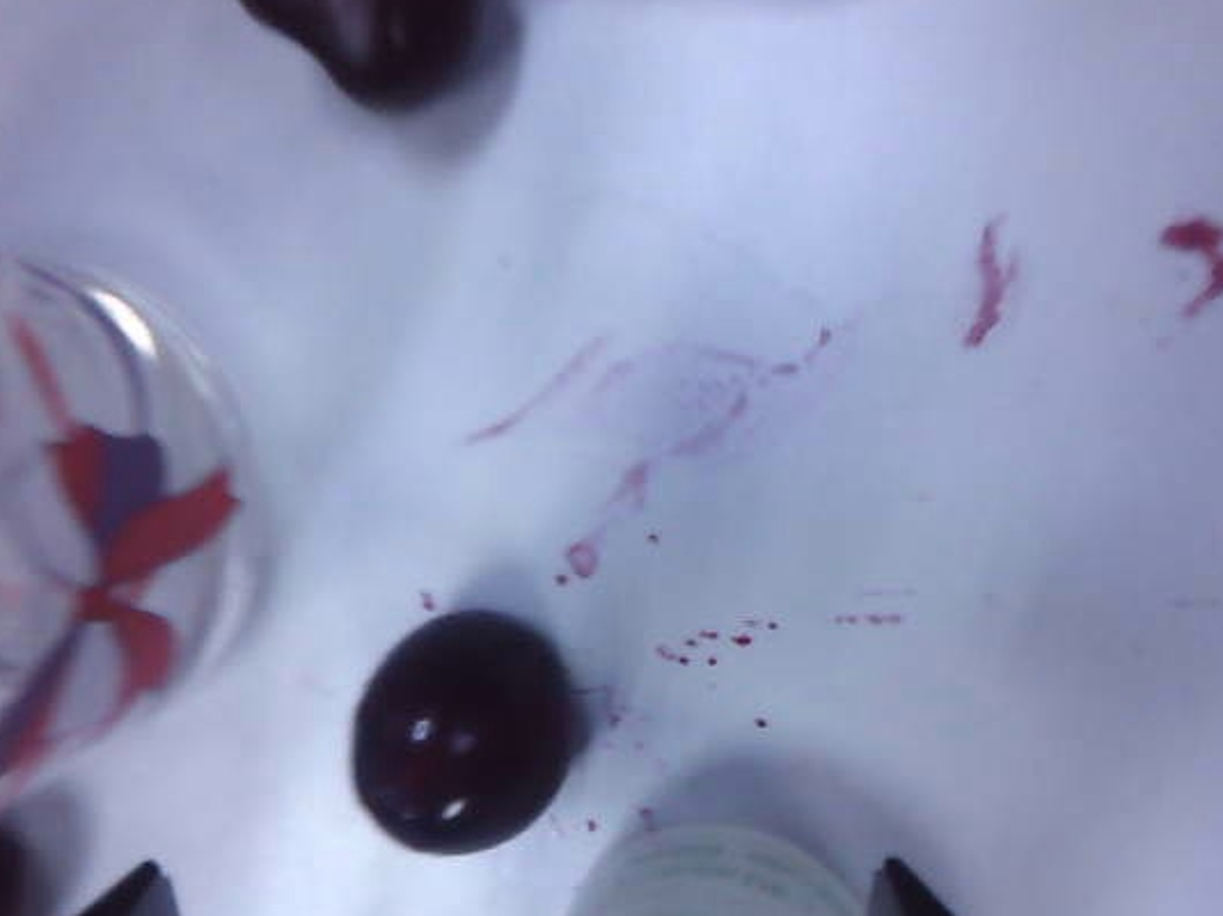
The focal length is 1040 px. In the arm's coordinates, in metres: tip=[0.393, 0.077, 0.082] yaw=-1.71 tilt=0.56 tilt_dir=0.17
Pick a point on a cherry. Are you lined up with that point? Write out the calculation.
Cherry: pixel (466, 722)
Going straight down, the gripper lands at: (624, 730)
Gap right in the image ≈ -0.015 m
Gap up in the image ≈ 0.005 m
Image right, in the arm's axes = (cos(yaw), sin(yaw)) = (cos(-1.71), sin(-1.71)) = (-0.139, -0.990)
Image up, in the arm's axes = (-sin(yaw), cos(yaw)) = (0.990, -0.139)
Move = gap right × image right + gap up × image up = -0.015 × (-0.139, -0.990) + 0.005 × (0.990, -0.139) = (0.007, 0.014) m
New position = tip + move = (0.393, 0.077) + (0.007, 0.014) = (0.400, 0.091) m
Length of the move = √(0.007² + 0.014²) = 0.016 m
Lined up (within 0.02 m)? 0.016 < 0.02, so yes
